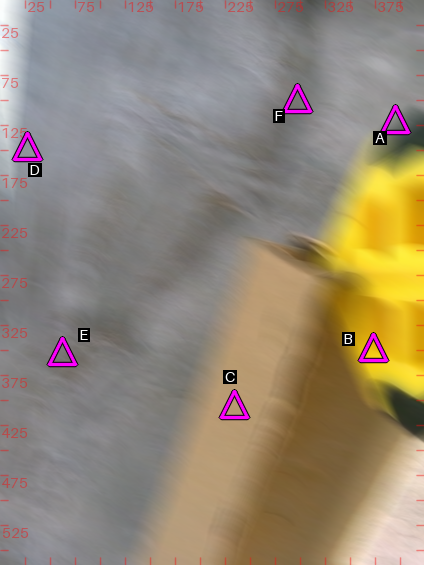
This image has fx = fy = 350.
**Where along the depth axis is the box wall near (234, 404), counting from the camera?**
roughly 10 centimetres

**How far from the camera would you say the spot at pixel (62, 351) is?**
roughly 42 centimetres

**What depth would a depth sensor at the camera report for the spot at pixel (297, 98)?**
roughly 26 centimetres

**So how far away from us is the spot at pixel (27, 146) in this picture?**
roughly 45 centimetres

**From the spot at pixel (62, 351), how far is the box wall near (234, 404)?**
roughly 38 centimetres

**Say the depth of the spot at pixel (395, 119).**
roughly 23 centimetres

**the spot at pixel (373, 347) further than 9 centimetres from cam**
no

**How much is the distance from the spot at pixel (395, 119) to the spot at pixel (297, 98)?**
roughly 7 centimetres

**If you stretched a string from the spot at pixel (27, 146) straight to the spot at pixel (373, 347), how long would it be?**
roughly 50 centimetres

